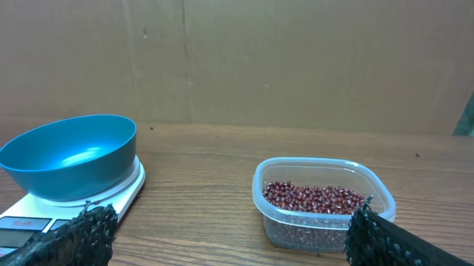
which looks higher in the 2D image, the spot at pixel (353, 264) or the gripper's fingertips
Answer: The gripper's fingertips are higher in the 2D image.
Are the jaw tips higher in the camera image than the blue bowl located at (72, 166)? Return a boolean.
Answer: False.
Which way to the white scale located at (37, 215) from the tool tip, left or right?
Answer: Left, judging by the image.
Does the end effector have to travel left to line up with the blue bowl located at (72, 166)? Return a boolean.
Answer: True
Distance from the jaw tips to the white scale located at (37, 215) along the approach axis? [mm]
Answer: Approximately 165 millimetres.
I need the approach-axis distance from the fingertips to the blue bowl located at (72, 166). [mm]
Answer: I'd say 164 millimetres.
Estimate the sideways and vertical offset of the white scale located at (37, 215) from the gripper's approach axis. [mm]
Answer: The gripper should go 260 millimetres left and 158 millimetres down.
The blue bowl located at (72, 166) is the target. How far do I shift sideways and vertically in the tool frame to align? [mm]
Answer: In gripper coordinates, pointing the fingers straight at the blue bowl located at (72, 166) calls for a shift of 190 millimetres left and 82 millimetres down.
